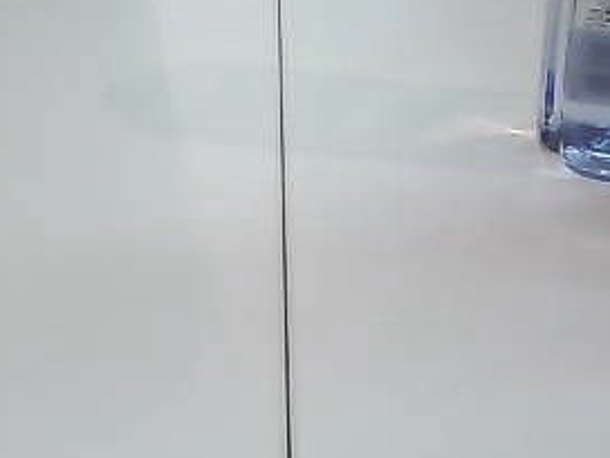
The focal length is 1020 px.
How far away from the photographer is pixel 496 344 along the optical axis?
31.4 centimetres

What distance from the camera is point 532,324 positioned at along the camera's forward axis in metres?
0.320

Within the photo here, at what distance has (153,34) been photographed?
501 millimetres

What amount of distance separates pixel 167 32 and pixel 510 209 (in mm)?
215

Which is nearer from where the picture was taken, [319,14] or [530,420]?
[530,420]

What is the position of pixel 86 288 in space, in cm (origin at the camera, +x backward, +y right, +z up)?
(-34.3, -7.4, -2.0)

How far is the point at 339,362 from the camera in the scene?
0.310 meters

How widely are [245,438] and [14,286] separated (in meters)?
0.109

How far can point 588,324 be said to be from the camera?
1.047 feet

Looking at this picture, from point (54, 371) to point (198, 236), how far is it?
0.078 metres

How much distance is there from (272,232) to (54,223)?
0.271 ft

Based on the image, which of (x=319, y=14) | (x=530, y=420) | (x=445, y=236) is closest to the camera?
(x=530, y=420)

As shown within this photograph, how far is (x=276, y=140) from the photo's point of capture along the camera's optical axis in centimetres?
41.3

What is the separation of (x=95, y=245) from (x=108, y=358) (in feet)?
0.197

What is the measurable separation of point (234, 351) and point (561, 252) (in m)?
0.115

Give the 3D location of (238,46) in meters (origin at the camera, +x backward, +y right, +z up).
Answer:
(-0.485, -0.032, 0.088)

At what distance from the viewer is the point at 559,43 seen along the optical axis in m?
0.372

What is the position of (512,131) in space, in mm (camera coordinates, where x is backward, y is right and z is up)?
(-410, 81, 38)

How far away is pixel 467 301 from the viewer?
0.330 meters

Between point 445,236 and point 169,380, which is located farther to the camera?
point 445,236

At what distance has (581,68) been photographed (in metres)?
0.369

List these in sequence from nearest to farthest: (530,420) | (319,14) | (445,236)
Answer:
(530,420) < (445,236) < (319,14)
